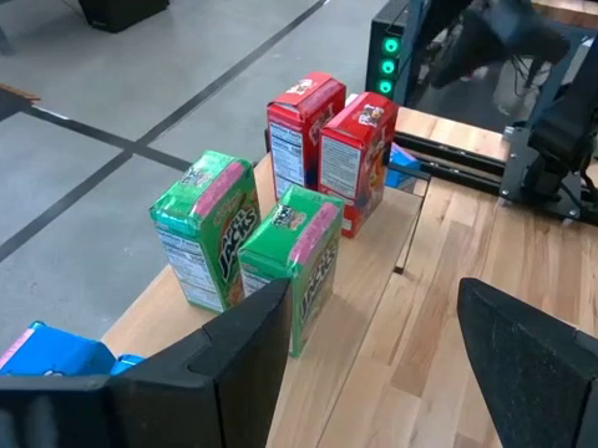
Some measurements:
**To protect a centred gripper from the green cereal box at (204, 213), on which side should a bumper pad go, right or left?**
left

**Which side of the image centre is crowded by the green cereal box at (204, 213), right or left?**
left

